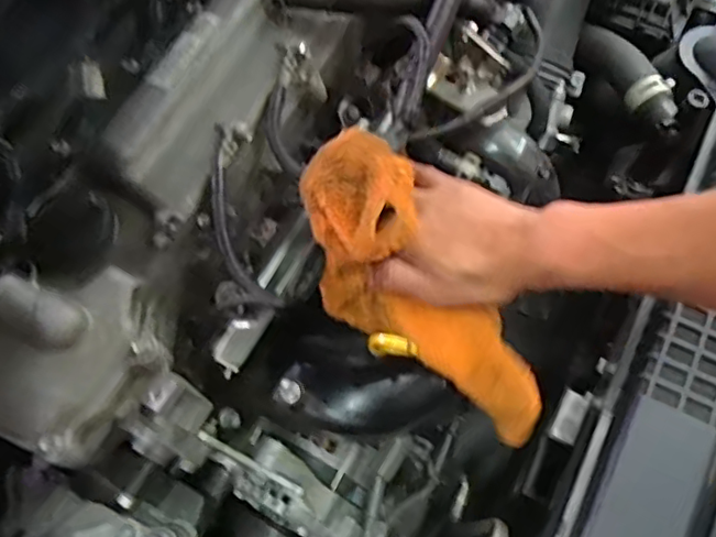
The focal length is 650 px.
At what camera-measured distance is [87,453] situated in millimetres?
416

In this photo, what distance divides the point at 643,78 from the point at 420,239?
1.115ft

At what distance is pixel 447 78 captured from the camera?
0.548 metres

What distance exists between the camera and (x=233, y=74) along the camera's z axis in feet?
1.643

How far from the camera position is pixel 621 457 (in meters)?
0.466

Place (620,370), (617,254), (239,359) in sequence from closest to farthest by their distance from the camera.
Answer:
1. (617,254)
2. (239,359)
3. (620,370)

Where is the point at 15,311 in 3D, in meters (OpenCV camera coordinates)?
(-0.221, 0.028, 0.416)

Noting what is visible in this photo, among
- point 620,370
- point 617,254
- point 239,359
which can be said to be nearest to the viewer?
point 617,254

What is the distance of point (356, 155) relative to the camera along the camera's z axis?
0.432 m

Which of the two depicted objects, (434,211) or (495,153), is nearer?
(434,211)

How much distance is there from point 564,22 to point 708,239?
0.290 m

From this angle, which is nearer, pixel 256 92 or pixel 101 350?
pixel 101 350

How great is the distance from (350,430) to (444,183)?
202mm

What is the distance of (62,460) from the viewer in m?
0.406

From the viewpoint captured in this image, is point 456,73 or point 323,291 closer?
point 323,291

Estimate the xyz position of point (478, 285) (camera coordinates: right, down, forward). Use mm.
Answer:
(83, 12, 442)

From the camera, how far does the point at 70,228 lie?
0.462m

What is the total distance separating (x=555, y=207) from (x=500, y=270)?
57 mm

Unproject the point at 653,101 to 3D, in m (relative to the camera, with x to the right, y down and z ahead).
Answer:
(0.290, -0.163, 0.632)

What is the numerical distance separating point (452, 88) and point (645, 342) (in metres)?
0.257

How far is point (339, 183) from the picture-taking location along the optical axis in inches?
16.92

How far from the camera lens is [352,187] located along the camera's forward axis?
43.0 centimetres
